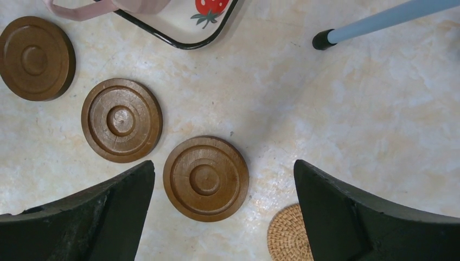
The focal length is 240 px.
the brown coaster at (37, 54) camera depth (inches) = 12
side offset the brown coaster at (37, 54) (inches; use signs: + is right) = -10
